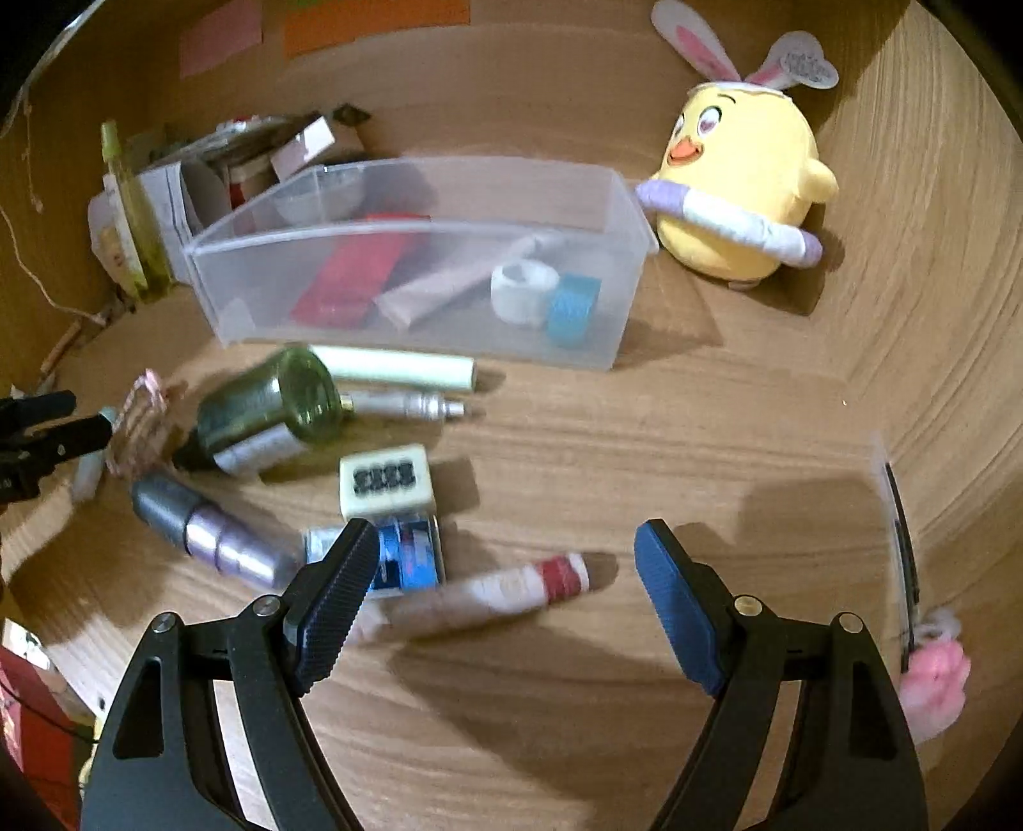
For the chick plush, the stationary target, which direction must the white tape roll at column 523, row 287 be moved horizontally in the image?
Right.

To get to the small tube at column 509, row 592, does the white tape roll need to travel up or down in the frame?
Down.

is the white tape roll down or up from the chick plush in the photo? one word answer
Down.

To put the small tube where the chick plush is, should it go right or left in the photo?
Right.

